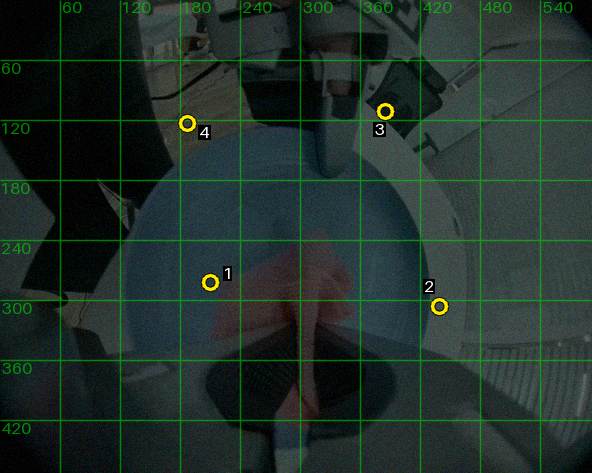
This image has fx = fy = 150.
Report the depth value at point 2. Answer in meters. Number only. 0.191
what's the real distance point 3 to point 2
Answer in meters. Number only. 1.420
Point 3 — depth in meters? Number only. 0.923
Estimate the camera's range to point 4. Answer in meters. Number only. 0.892
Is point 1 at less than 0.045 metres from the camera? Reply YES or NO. NO.
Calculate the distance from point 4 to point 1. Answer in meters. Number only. 1.419
